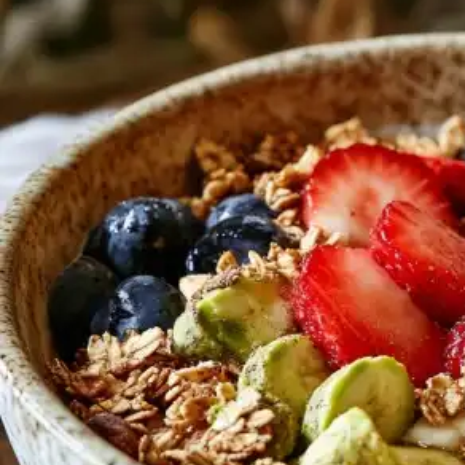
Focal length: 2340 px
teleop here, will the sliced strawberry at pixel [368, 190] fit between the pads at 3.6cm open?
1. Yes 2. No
1
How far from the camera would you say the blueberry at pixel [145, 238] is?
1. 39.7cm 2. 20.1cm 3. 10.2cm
1
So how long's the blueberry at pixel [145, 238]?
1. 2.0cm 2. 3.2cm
1
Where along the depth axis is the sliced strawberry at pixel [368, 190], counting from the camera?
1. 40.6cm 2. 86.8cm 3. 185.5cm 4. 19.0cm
1
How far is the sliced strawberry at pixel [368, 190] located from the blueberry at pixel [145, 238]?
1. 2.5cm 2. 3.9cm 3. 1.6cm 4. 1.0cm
2
